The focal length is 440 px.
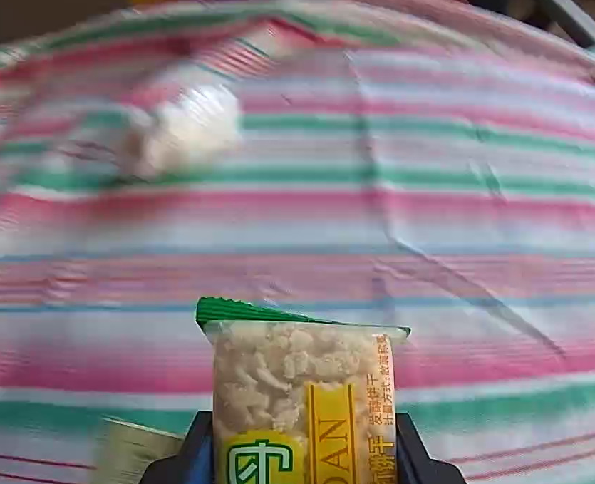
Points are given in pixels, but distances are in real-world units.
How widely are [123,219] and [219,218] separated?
52 millimetres

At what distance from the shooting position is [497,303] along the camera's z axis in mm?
196

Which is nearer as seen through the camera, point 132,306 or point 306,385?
point 306,385

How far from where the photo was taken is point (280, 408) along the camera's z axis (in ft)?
0.337

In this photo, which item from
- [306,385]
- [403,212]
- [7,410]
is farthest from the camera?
[403,212]

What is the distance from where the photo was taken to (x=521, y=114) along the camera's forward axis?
0.970ft

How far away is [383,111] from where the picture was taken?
0.283m

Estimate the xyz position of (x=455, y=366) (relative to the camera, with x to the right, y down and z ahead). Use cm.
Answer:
(6.9, 5.3, 17.6)

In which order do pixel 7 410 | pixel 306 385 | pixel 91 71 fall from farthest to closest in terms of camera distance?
pixel 91 71
pixel 7 410
pixel 306 385

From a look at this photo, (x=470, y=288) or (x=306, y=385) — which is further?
(x=470, y=288)

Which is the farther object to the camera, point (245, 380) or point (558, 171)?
point (558, 171)

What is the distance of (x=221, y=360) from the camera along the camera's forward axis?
111 mm

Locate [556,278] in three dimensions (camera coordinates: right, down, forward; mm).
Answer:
(139, 16, 207)

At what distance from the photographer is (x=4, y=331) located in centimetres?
17.7

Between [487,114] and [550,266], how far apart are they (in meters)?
0.132

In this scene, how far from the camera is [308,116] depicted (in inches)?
10.88

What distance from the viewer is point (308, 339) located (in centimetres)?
11.3

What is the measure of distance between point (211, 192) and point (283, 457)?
0.537 feet

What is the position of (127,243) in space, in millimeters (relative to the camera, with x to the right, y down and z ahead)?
(-86, -1, 211)

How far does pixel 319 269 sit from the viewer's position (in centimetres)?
20.4

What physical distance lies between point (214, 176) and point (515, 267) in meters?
0.170

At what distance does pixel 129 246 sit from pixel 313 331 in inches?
5.23

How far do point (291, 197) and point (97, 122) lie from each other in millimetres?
145
